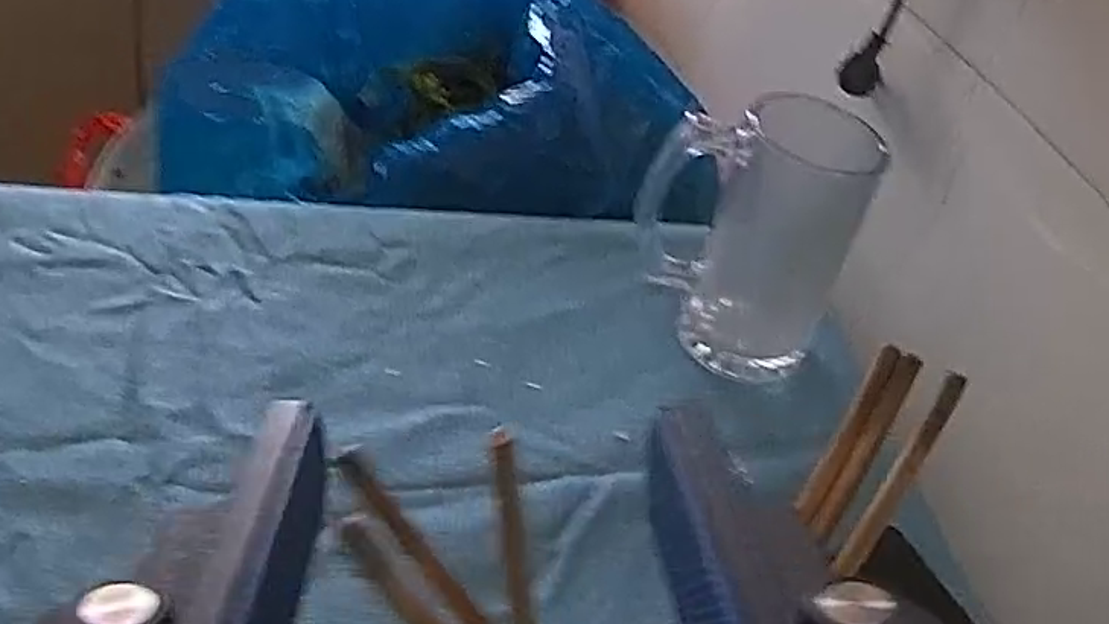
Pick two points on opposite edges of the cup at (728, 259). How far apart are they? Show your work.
True size ≈ 16.3 cm
Edge pixels: (689, 352), (799, 95)
Size in pixels = √((799 − 689)² + (352 − 95)²) = 280 px
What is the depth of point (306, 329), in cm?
50.0
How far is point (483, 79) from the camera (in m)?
0.861
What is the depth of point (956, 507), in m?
0.586
